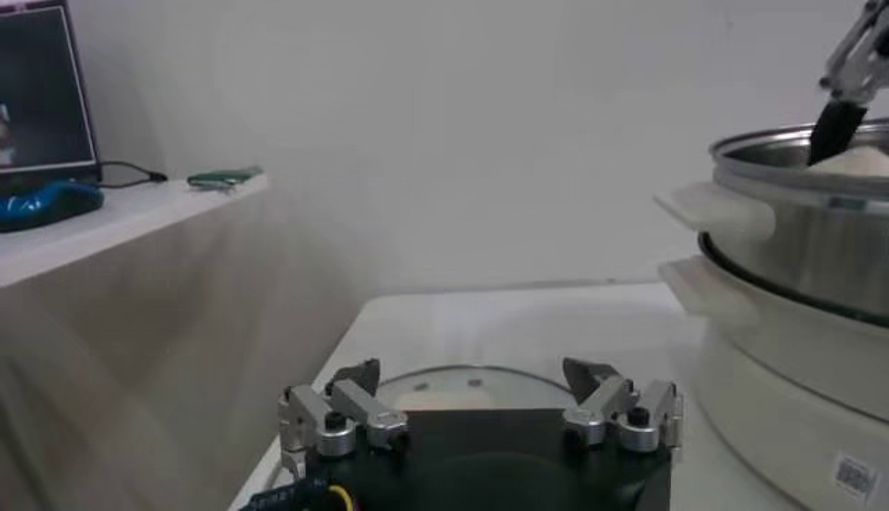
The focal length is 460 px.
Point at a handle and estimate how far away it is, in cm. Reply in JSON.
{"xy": [717, 211], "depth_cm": 27.6}
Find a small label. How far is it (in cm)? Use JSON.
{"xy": [856, 478], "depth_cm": 25.2}
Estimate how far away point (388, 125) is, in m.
0.63
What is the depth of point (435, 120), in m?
0.62
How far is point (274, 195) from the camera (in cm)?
68.5
